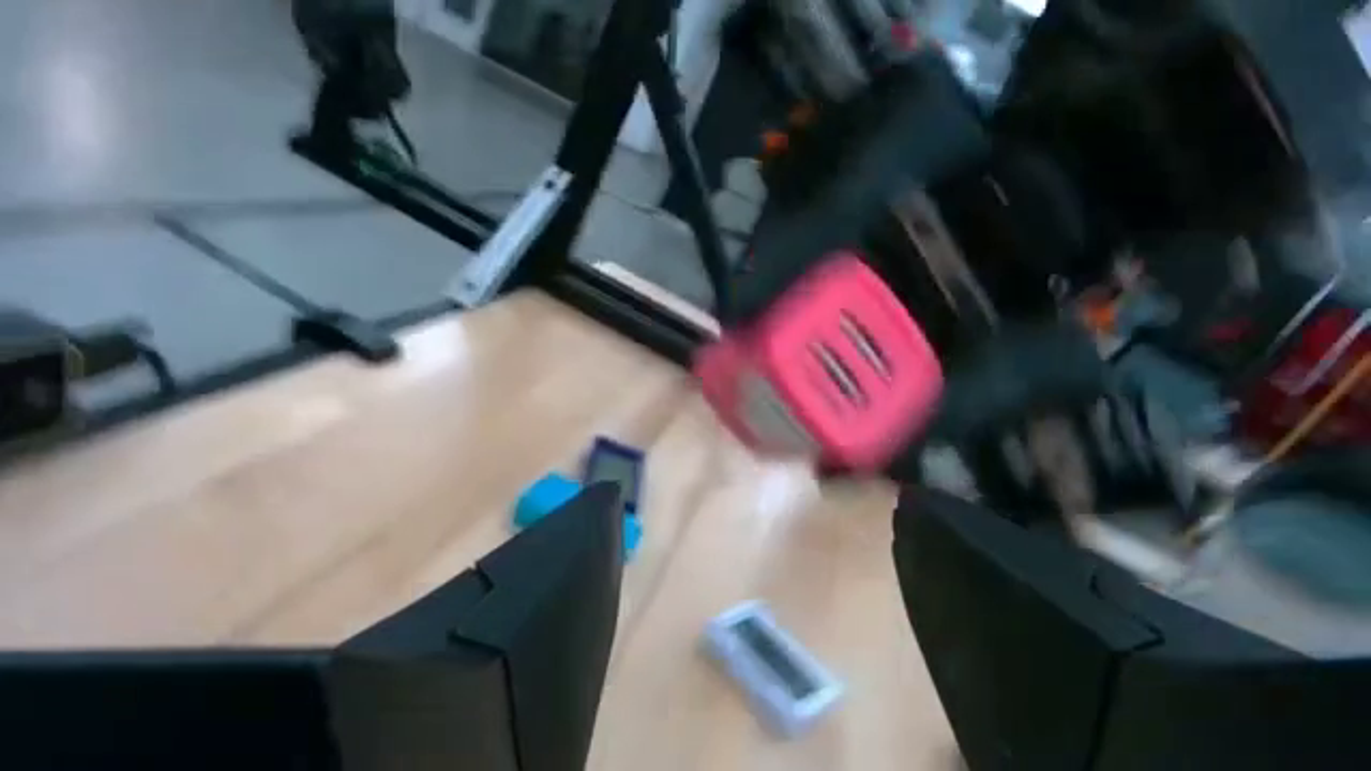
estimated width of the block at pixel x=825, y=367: 4.4 centimeters.
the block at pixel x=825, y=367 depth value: 13.7 centimeters.
